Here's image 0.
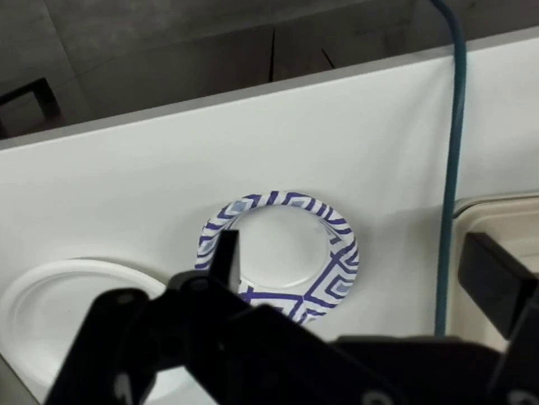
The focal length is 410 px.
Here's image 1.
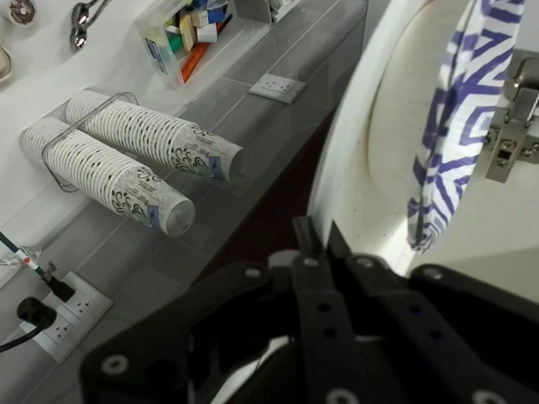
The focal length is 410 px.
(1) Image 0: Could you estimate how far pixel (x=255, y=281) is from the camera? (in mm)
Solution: 434 mm
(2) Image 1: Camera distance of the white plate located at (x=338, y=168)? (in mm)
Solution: 153 mm
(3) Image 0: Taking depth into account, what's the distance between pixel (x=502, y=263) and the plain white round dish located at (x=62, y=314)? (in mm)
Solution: 460 mm
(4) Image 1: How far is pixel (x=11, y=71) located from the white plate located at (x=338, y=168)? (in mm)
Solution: 735 mm
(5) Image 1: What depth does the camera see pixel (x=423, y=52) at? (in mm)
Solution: 168 mm
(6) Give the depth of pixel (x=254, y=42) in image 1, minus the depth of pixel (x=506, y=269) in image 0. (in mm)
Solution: 920 mm
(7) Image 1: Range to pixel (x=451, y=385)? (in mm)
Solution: 75 mm
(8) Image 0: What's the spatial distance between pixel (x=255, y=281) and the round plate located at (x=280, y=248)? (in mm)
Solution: 49 mm
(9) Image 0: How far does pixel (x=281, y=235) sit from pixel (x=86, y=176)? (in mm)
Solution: 190 mm
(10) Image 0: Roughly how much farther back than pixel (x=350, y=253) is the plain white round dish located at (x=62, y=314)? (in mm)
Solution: 84 mm
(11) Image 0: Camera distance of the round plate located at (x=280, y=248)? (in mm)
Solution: 414 mm
